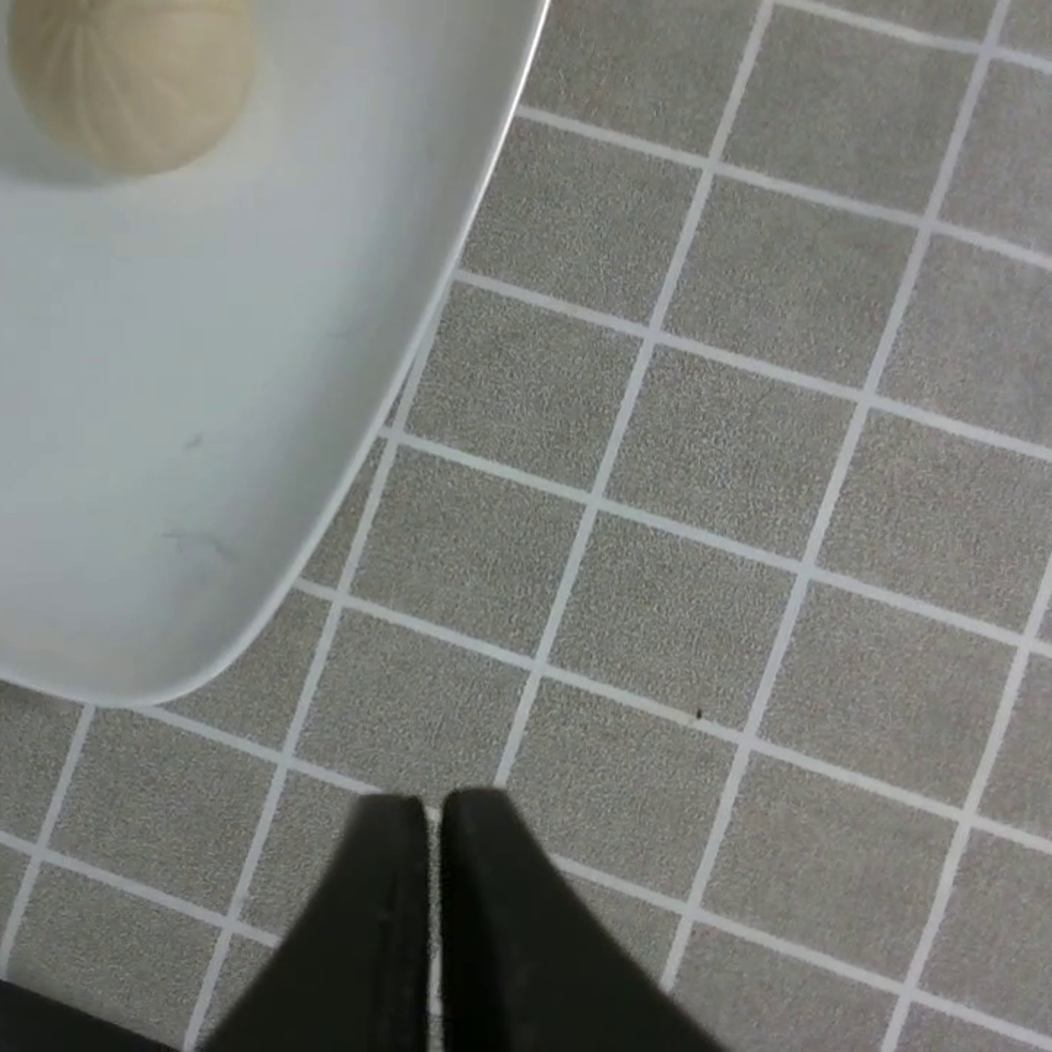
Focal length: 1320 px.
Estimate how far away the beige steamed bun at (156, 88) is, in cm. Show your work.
Physical size ≈ 5.0 cm
Endpoints: (16, 88), (250, 88)
Size in the image = 250 - 16 = 234 px
Distance from the camera = focal length × physical size / size in the image = 1320 × 5.0 / 234 = 28.2 cm
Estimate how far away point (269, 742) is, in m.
0.319
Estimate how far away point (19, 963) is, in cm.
32.6
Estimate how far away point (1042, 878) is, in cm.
29.6
